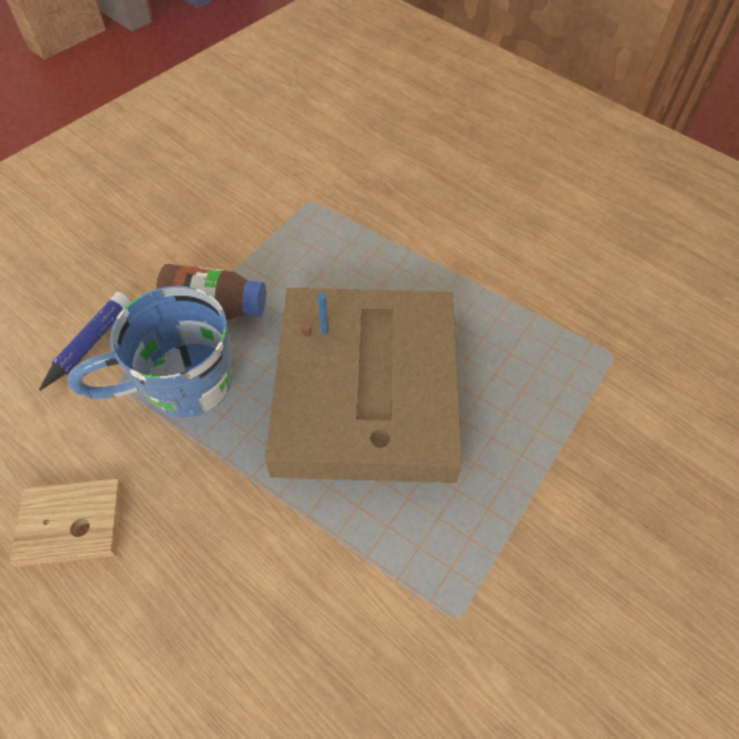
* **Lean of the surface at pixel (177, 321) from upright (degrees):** 7°
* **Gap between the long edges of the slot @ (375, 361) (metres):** 0.03 m
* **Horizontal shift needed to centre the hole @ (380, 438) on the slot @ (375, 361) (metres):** 0.07 m
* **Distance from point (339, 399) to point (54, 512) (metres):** 0.23 m
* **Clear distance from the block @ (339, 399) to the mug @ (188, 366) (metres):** 0.04 m
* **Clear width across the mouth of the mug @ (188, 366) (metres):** 0.08 m
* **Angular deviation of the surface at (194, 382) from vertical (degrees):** 4°
